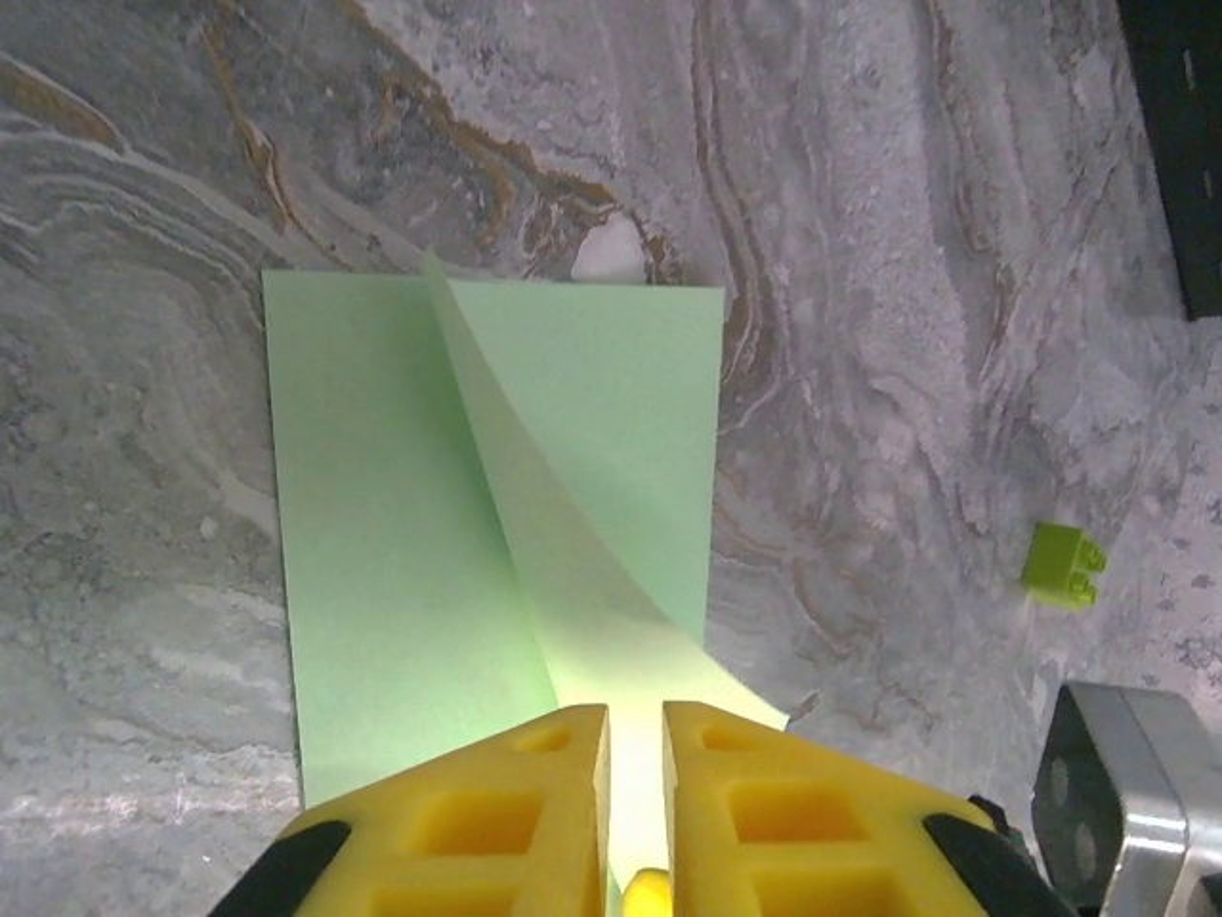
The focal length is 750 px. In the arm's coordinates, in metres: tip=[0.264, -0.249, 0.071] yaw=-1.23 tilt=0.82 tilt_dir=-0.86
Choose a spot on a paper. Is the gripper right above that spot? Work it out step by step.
Paper: at (493, 447)
Where the gripper would land: (409, 619)
Offset right in the image ~ 0.015 m
Offset up in the image ~ 0.030 m
Image right, in the arm's axes = (cos(yaw), sin(yaw)) = (cos(-1.23), sin(-1.23)) = (0.334, -0.942)
Image up, in the arm's axes = (-sin(yaw), cos(yaw)) = (0.942, 0.334)
Move = offset right * image right + offset up * image up = 0.015 * (0.334, -0.942) + 0.030 * (0.942, 0.334) = (0.033, -0.004) m
Goal = tip + move = (0.264, -0.249) + (0.033, -0.004) = (0.297, -0.253) m
Distance to move = sqrt(0.033**2 + (-0.004)**2) = 0.033 m
Lined up (within 0.02 m)? 0.033 >= 0.02, so no
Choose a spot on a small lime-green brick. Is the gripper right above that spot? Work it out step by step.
Small lime-green brick: at (1062, 558)
Where the gripper would land: (409, 619)
Offset right in the image ~ 0.309 m
Offset up in the image ~ -0.053 m, ignoring height (the point only appears above the landing spot because of the viewpoint)
Image right, in the arm's axes = (cos(yaw), sin(yaw)) = (cos(-1.23), sin(-1.23)) = (0.334, -0.942)
Image up, in the arm's axes = (-sin(yaw), cos(yaw)) = (0.942, 0.334)
Move = offset right * image right + offset up * image up = 0.309 * (0.334, -0.942) + (-0.053) * (0.942, 0.334) = (0.053, -0.309) m
Goal = tip + move = (0.264, -0.249) + (0.053, -0.309) = (0.317, -0.558) m
Distance to move = sqrt(0.053**2 + (-0.309)**2) = 0.314 m
Lined up (within 0.02 m)? 0.314 >= 0.02, so no
